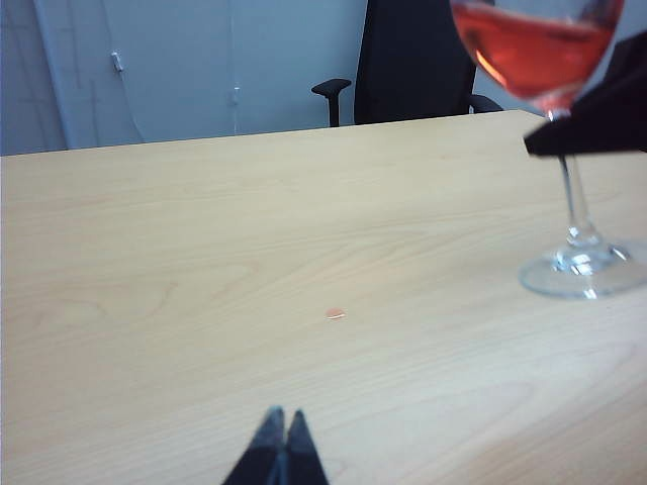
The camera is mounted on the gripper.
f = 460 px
depth from camera for the red liquid at 542,60
A) 5 inches
B) 3 inches
C) 8 inches
D) 1 inch
C
Do we move right or left to line up with the red liquid at 542,60?
A) right
B) left
A
In the wrist camera image, does the gripper need to move up or down to point straight at the red liquid at 542,60?
A) up
B) down
A
